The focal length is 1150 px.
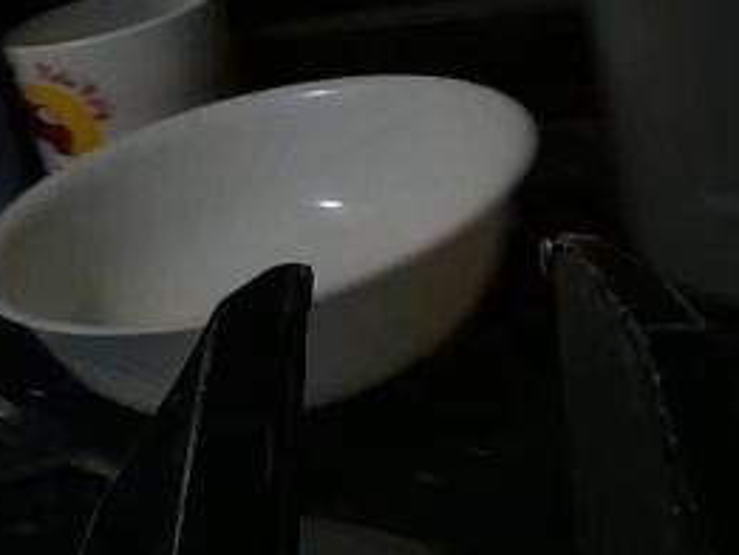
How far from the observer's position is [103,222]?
36.2cm

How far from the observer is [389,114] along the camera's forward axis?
364 mm

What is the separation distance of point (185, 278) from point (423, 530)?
0.14 metres

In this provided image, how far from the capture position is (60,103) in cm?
40.2

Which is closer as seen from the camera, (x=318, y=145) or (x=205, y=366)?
(x=205, y=366)

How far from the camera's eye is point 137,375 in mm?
284

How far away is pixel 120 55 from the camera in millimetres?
393

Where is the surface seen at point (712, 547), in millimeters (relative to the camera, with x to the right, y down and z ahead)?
(21, 16, 72)

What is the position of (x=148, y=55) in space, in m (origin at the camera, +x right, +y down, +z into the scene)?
(-0.078, -0.078, 0.396)

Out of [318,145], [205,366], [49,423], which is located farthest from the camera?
[318,145]

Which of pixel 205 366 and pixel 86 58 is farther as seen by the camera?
pixel 86 58

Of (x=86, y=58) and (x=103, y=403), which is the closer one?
(x=103, y=403)

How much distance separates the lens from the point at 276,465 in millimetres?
78

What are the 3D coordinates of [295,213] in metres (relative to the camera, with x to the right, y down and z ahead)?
(-0.024, -0.021, 0.367)

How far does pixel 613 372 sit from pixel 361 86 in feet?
0.96

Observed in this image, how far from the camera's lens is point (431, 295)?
28.6cm

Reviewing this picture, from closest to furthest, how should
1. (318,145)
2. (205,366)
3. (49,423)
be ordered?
1. (205,366)
2. (49,423)
3. (318,145)

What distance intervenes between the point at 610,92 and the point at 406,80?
78 millimetres

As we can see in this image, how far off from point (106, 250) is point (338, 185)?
0.07 m

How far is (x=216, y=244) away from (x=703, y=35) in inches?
6.51

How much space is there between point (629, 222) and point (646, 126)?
3.9 centimetres

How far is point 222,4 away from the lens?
0.42 m

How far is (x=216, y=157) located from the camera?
380 mm
